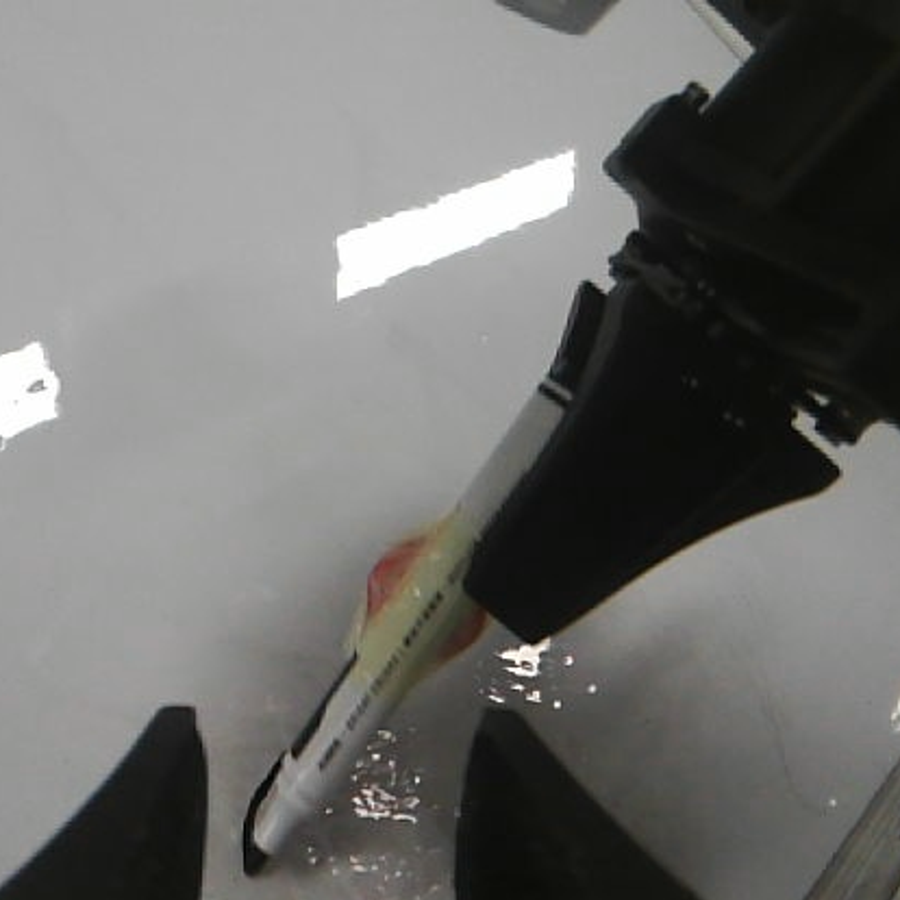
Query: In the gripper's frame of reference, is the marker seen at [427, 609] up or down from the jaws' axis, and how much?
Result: 3.9 centimeters down
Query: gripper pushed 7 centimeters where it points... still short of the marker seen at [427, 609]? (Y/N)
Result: Y
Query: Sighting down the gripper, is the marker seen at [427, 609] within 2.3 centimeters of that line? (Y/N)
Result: N
